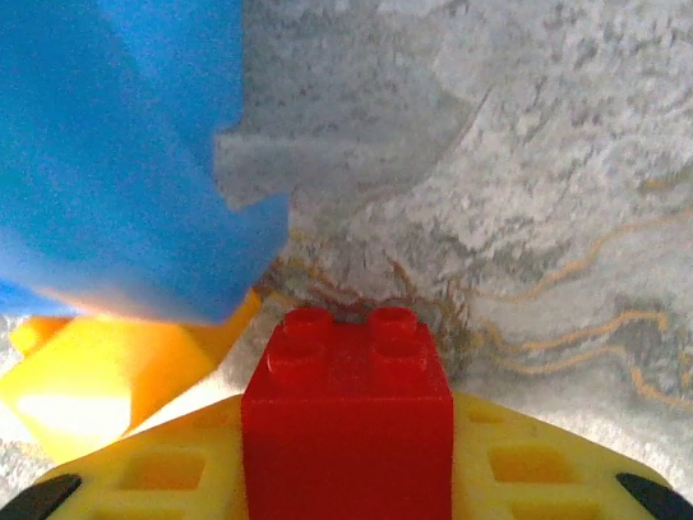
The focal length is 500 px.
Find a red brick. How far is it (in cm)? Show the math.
Position in the image: (346, 429)
Endpoints: (241, 422), (452, 422)
Apparent size = 452 - 241 = 211 px
Actual size ~ 2.9 cm
Depth = focal length * actual size / apparent size = 500 * 2.9 / 211 = 6.9 cm
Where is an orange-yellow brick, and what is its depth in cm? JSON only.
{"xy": [98, 386], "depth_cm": 7.3}
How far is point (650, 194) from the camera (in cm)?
9.5
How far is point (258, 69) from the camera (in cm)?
9.5
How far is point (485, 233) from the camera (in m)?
0.099
